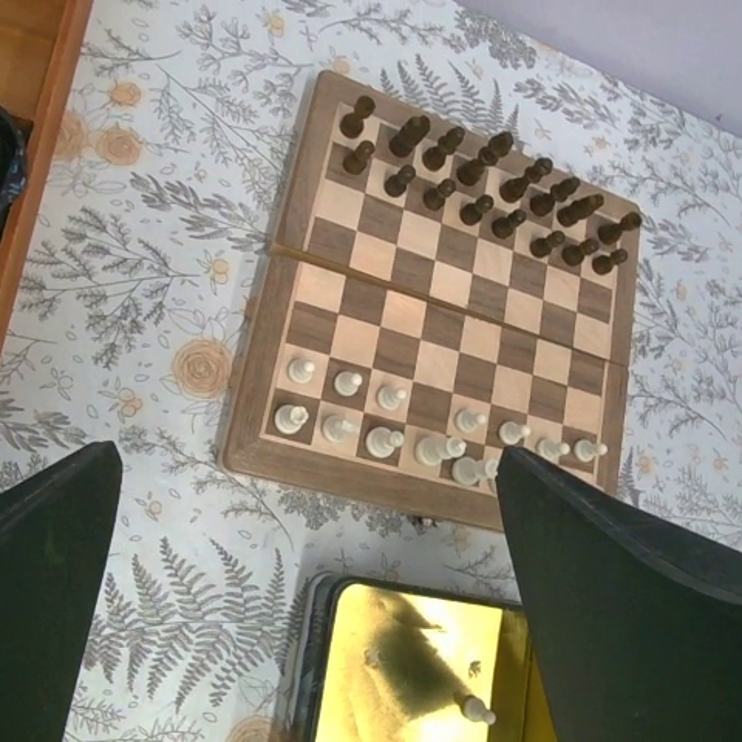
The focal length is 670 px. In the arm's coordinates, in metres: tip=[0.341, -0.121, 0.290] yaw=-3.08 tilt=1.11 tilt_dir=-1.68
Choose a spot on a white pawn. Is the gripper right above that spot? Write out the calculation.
White pawn: at (292, 416)
Spot straight below the gripper: (169, 498)
Error right in the image ≈ 0.064 m
Error up in the image ≈ 0.047 m
Image right, in the arm's axes = (cos(yaw), sin(yaw)) = (cos(-3.08), sin(-3.08)) = (-0.998, -0.062)
Image up, in the arm's axes = (-sin(yaw), cos(yaw)) = (0.062, -0.998)
Move = error right × image right + error up × image up = 0.064 × (-0.998, -0.062) + 0.047 × (0.062, -0.998) = (-0.061, -0.051) m
New position = tip + move = (0.341, -0.121) + (-0.061, -0.051) = (0.280, -0.172) m
Length of the move = √((-0.061)² + (-0.051)²) = 0.080 m
Lined up (within 0.02 m)? 0.080 ≥ 0.02, so no
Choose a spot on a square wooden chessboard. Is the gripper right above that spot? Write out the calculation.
Square wooden chessboard: at (416, 302)
Spot straight below the gripper: (169, 498)
Error right in the image ≈ 0.159 m
Error up in the image ≈ 0.135 m
Image right, in the arm's axes = (cos(yaw), sin(yaw)) = (cos(-3.08), sin(-3.08)) = (-0.998, -0.062)
Image up, in the arm's axes = (-sin(yaw), cos(yaw)) = (0.062, -0.998)
Move = error right × image right + error up × image up = 0.159 × (-0.998, -0.062) + 0.135 × (0.062, -0.998) = (-0.150, -0.145) m
New position = tip + move = (0.341, -0.121) + (-0.150, -0.145) = (0.191, -0.266) m
Length of the move = √((-0.150)² + (-0.145)²) = 0.209 m
Lined up (within 0.02 m)? 0.209 ≥ 0.02, so no
